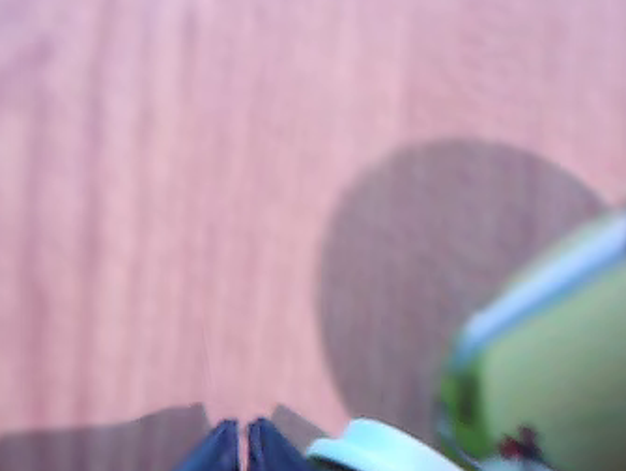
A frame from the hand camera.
**Question:** How much more depth does the spot at pixel 524,47 have than the spot at pixel 23,71?
**Answer:** 2.3 inches

**Question:** depth from camera for the spot at pixel 219,43
**Answer:** 7.2 inches

**Question:** Need the farther of the spot at pixel 565,38 and the spot at pixel 98,333 from the camera.
**Answer:** The spot at pixel 565,38

**Question:** does the spot at pixel 460,230 sit further than 3 inches away from the lens
**Answer:** Yes

**Question:** Tell me the distance from the viewpoint to the spot at pixel 509,10.
**Answer:** 8.7 inches

**Question:** What distance separates the spot at pixel 565,38 from the spot at pixel 524,47?
**Answer:** 0.5 inches

